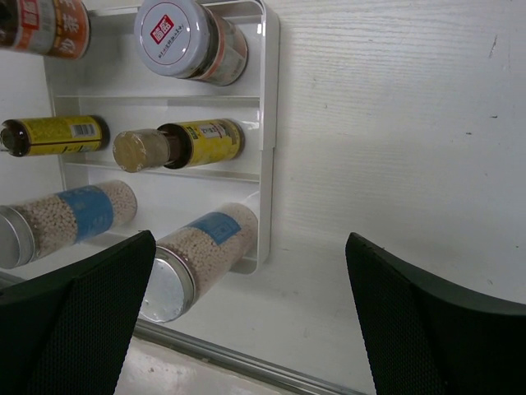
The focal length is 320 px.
What's the depth to the tray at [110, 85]? A rough figure will do.
Answer:
39cm from the camera.
The brown jar at [177, 146]: how far in front of the fingers, along the direction the hand points? A rough figure will do.
Answer:
11cm or so.
For alignment with the tray, is a rightward move of the end effector required?
Answer:
No.
left or right to line up w/ the brown jar at [177, 146]?
Answer:
Hmm, left.
